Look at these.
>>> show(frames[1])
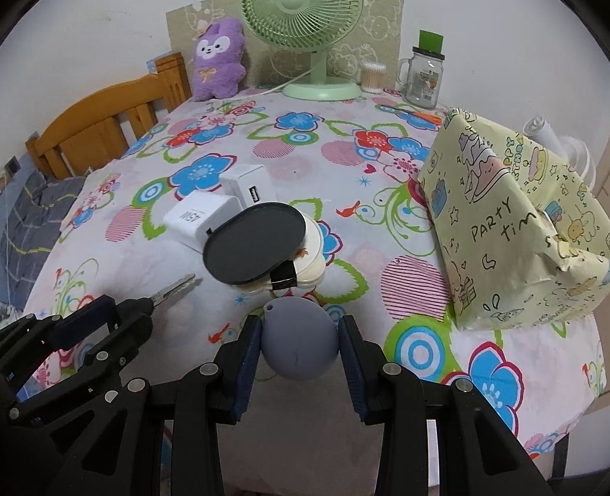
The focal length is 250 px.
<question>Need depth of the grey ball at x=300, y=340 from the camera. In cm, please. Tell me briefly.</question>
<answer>Maybe 10.8 cm.</answer>
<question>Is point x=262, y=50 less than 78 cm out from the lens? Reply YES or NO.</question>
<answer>YES</answer>
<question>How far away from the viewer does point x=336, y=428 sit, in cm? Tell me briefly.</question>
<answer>Approximately 11.0 cm.</answer>
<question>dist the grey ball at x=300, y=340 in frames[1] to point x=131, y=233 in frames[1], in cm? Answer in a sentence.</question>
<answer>It comes to 21.3 cm.</answer>
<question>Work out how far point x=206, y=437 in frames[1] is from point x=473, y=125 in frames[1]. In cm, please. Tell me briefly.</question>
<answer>~26.0 cm</answer>
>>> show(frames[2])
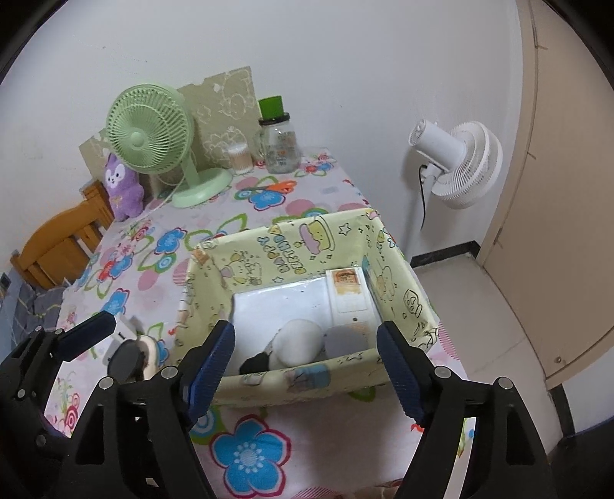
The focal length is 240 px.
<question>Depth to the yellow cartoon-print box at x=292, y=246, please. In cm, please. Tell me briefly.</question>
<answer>Close to 25.3 cm.</answer>
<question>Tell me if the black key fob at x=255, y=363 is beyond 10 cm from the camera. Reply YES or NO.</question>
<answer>YES</answer>
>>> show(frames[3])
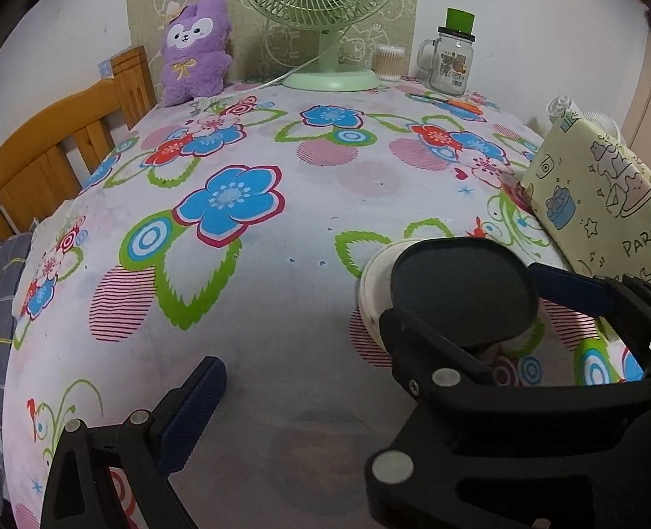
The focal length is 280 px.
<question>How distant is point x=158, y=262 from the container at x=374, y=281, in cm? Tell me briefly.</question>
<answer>Best guess: 13.2 cm.</answer>
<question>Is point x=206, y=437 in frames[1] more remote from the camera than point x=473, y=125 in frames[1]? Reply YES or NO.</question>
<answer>NO</answer>
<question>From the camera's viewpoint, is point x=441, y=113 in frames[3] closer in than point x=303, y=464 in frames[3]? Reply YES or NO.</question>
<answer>NO</answer>
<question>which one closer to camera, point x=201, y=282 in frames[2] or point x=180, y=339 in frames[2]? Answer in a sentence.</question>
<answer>The closer one is point x=180, y=339 in frames[2].</answer>
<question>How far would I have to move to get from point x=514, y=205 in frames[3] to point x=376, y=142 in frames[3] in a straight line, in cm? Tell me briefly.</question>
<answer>14.2 cm or so.</answer>
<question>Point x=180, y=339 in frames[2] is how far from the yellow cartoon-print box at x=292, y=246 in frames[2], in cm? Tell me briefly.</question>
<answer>Roughly 14.7 cm in a straight line.</answer>
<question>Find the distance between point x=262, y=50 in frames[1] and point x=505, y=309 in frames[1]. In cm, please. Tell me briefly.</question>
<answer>68.4 cm or so.</answer>
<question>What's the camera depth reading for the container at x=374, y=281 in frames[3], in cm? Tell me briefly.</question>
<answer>13.7 cm.</answer>
